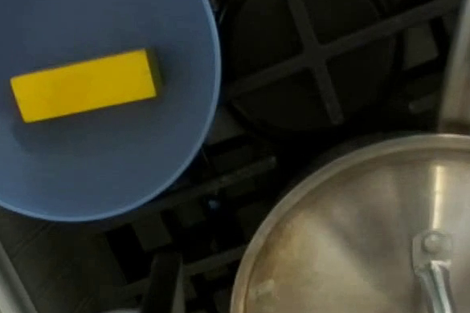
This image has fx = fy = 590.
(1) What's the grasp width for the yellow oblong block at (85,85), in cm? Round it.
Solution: Roughly 3 cm.
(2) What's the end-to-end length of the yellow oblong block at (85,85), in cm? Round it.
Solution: It comes to about 8 cm.
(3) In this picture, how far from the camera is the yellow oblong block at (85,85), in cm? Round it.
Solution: Looks like 34 cm.
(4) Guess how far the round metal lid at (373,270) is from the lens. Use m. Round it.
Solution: It's about 0.30 m away.
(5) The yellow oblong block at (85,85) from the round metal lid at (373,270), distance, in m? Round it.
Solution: 0.19 m or so.
